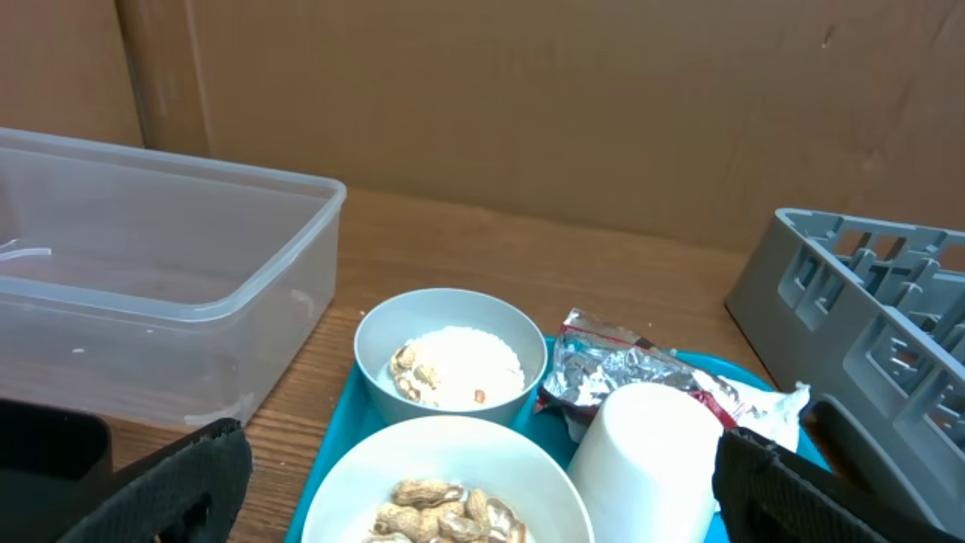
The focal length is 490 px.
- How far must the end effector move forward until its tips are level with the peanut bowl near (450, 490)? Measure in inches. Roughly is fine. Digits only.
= 4
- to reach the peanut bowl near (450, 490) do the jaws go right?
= nope
